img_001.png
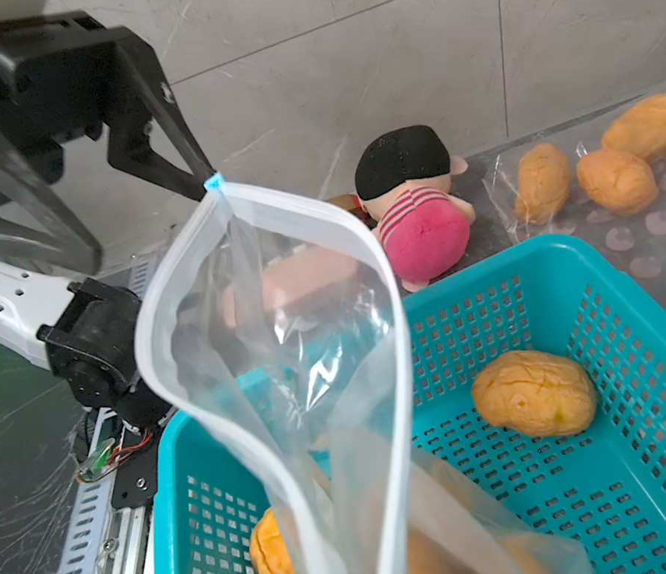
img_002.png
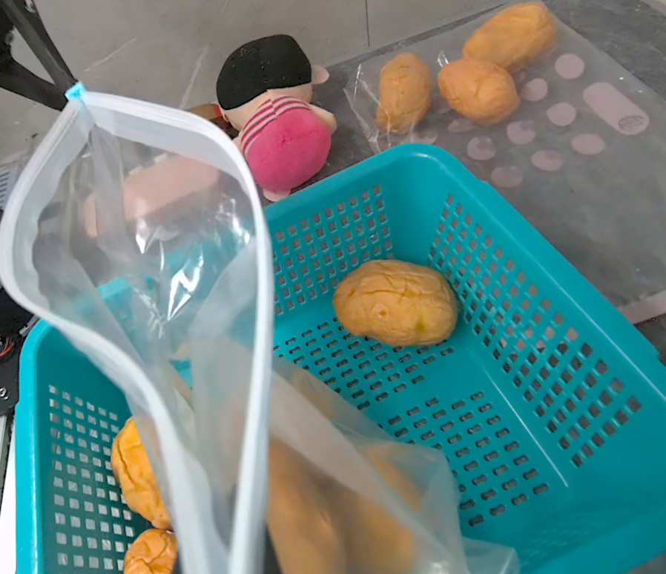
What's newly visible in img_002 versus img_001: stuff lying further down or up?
down
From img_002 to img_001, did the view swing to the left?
yes
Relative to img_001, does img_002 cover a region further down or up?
down
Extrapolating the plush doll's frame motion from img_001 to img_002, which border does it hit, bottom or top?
top
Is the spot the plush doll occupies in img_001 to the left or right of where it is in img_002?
right
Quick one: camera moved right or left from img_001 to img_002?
right
